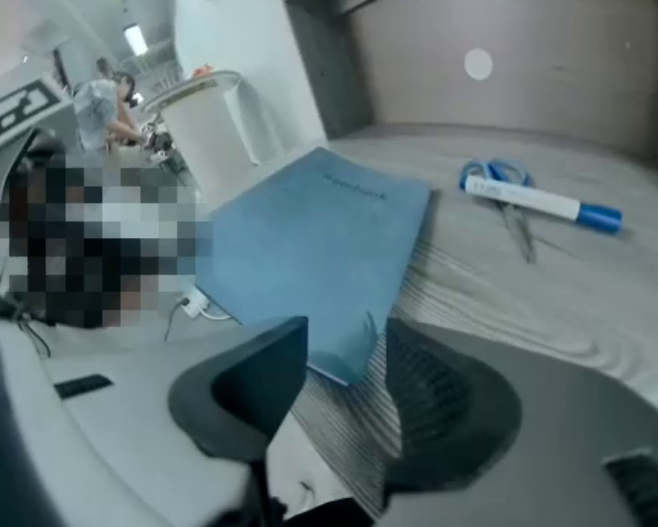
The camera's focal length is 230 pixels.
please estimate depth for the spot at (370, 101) Roughly 46.5 cm from the viewpoint.
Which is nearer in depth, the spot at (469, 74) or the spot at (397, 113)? It looks like the spot at (469, 74) is nearer.
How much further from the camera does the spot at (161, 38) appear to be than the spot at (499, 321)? Something like 214.3 cm.
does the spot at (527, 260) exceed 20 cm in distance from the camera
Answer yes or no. No.
